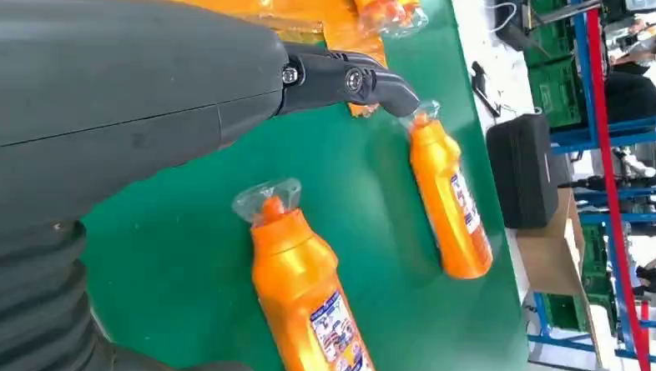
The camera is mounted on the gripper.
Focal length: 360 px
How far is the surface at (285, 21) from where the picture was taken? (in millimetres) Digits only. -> 365
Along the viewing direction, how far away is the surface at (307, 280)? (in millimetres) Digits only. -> 289
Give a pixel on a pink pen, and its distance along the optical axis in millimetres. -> not in the image
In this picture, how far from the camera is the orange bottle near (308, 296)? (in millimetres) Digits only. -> 290
